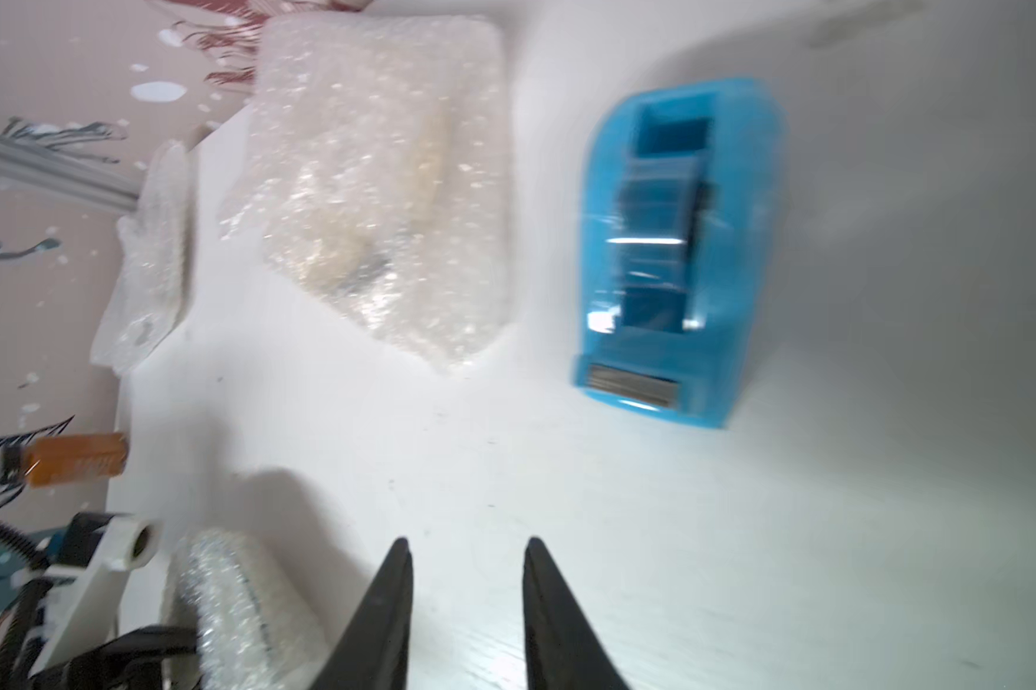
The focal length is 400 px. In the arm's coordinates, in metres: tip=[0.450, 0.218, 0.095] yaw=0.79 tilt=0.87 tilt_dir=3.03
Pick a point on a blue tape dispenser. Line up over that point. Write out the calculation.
Blue tape dispenser: at (676, 253)
Where the gripper would land: (588, 499)
Error right in the picture ≈ 0.044 m
Error up in the picture ≈ 0.075 m
Picture right, in the arm's axes = (cos(yaw), sin(yaw)) = (cos(0.79), sin(0.79)) = (0.704, 0.710)
Picture up, in the arm's axes = (-sin(yaw), cos(yaw)) = (-0.710, 0.704)
Move = error right × picture right + error up × picture up = 0.044 × (0.704, 0.710) + 0.075 × (-0.710, 0.704) = (-0.022, 0.084) m
Goal = tip + move = (0.450, 0.218) + (-0.022, 0.084) = (0.428, 0.302) m
Distance to move = √((-0.022)² + 0.084²) = 0.087 m
Lined up to begin with (within 0.02 m)? 0.087 ≥ 0.02, so no
